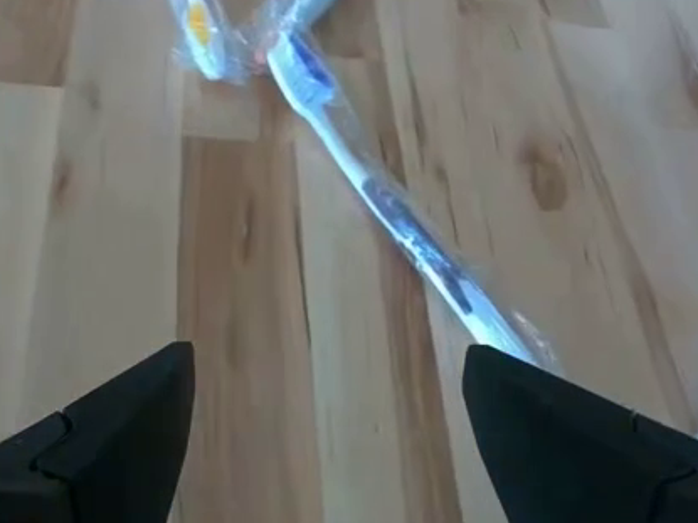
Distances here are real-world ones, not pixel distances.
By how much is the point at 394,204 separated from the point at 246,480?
0.108 m

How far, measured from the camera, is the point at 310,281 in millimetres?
191

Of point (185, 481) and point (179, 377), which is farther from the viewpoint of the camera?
point (185, 481)

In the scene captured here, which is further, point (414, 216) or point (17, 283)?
point (414, 216)

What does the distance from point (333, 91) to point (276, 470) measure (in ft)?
0.445

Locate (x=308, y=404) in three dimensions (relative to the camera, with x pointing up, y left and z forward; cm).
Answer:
(-4.5, 1.3, 17.1)

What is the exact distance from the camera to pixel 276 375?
0.172m

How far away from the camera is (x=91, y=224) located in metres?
0.176

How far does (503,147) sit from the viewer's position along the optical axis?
9.70 inches

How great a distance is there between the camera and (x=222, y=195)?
0.196 metres

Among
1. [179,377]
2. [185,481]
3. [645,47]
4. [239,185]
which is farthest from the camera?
[645,47]

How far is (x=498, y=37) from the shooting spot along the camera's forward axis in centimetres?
27.9

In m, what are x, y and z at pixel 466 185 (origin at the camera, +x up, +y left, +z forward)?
(0.031, -0.047, 0.231)

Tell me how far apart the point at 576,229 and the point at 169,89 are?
17.5 cm

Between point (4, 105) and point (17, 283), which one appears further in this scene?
point (4, 105)

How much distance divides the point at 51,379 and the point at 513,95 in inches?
8.94

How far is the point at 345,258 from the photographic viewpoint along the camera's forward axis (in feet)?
0.653

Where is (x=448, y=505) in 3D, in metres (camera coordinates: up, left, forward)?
(-0.076, -0.030, 0.170)

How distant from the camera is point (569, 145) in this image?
0.258 m

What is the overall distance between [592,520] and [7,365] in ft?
0.502

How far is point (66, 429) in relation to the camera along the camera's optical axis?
0.215 feet

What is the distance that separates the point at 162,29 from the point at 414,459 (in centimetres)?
19.4

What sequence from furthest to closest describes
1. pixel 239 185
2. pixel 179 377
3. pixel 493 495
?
pixel 239 185 > pixel 493 495 > pixel 179 377
